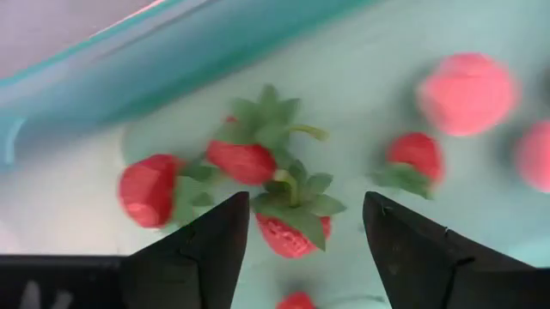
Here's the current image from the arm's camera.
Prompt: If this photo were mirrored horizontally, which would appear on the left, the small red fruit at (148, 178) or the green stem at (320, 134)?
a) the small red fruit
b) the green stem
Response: b) the green stem

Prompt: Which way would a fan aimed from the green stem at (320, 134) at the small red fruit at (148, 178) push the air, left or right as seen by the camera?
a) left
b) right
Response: a) left

